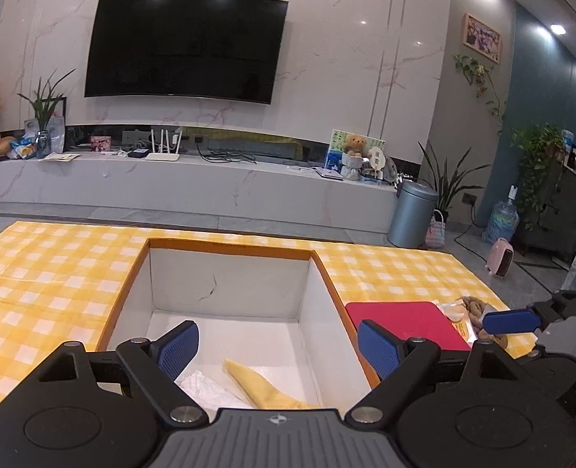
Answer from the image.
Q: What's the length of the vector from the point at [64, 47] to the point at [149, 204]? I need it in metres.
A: approx 1.36 meters
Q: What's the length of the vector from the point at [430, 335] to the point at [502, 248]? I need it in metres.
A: approx 1.91 meters
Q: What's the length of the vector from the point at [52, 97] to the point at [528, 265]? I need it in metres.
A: approx 3.96 meters
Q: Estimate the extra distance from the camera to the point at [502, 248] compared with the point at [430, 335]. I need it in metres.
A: The point at [502, 248] sits 1.41 meters further back.
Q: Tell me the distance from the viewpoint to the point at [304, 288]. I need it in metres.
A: 0.41 meters.
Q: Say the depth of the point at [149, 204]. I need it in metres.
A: Roughly 1.72 meters from the viewpoint.
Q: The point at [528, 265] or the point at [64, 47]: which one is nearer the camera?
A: Pretty sure it's the point at [64, 47].
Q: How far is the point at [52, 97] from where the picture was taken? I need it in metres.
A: The point at [52, 97] sits about 1.52 meters away.
